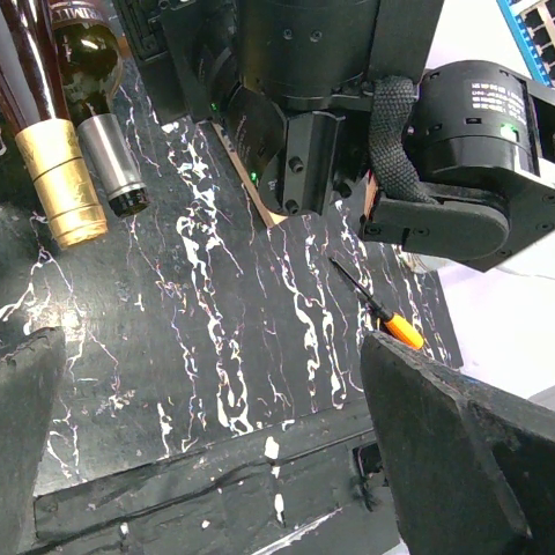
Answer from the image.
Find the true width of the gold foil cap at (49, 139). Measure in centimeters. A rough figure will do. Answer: 3 centimetres
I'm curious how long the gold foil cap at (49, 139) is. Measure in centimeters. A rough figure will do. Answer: 6 centimetres
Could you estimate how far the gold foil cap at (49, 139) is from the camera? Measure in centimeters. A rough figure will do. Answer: 25 centimetres
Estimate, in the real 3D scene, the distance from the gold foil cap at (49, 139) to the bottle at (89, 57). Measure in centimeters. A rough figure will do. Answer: 12 centimetres
